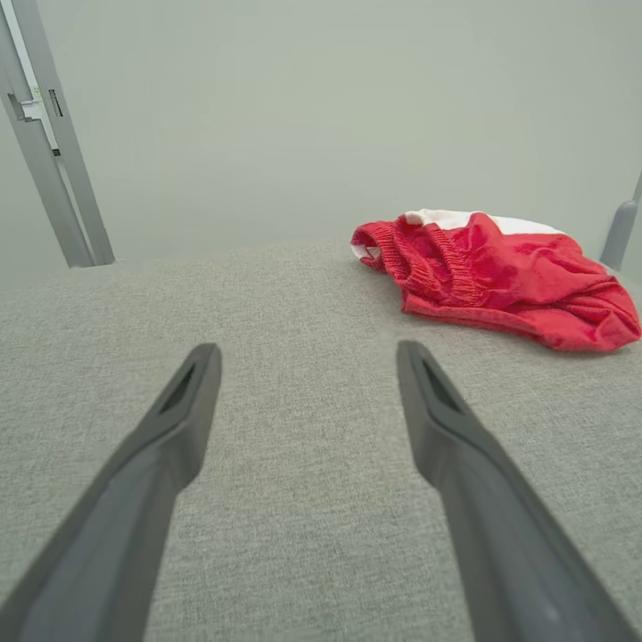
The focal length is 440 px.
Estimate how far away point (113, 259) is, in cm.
73.3
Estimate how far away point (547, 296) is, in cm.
27.8
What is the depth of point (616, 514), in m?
0.182
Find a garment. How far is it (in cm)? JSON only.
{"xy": [492, 273], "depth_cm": 28.5}
